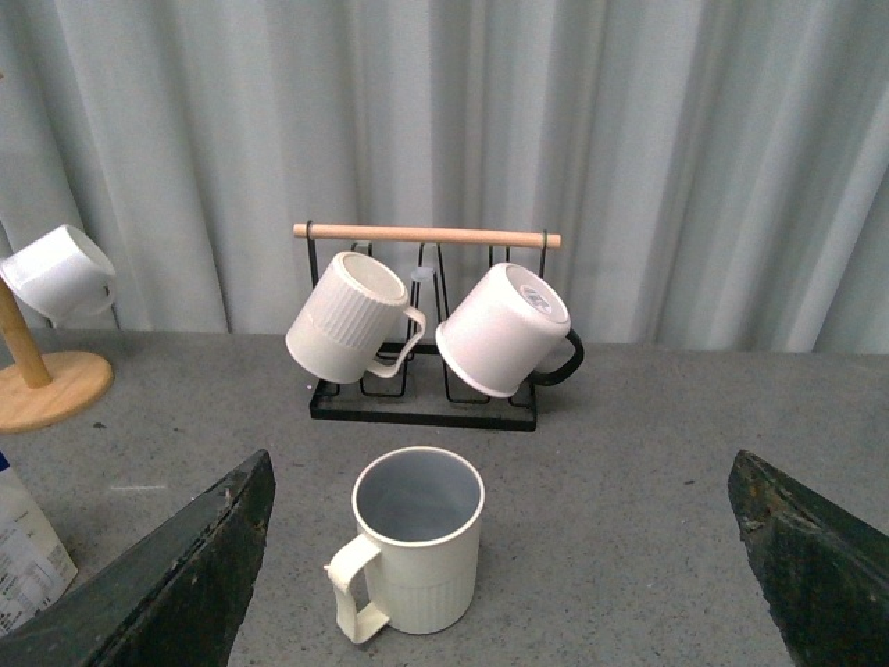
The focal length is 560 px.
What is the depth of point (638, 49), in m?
0.549
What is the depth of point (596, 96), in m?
0.591
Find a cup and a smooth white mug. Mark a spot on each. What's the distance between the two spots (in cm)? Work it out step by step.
Cup: pixel (418, 499), depth: about 40.5 cm
Smooth white mug: pixel (60, 274), depth: about 51.0 cm
Gap across the image: about 38.2 cm
Depth gap = 51.0 - 40.5 = 10.5 cm
Total distance = sqrt(gap across the image^2 + depth gap^2) = sqrt(38.2^2 + 10.5^2) = 39.6 cm
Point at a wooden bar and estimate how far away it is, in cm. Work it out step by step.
Position in the image: (350, 232)
Edges: (293, 229), (560, 241)
Apparent size = sqrt((560 - 293)^2 + (241 - 229)^2) = 267 px
Actual size: about 24.6 cm
Distance from the camera = focal length * actual size / apparent size = 560 * 24.6 / 267 = 51.6 cm
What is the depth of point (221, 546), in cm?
7.9
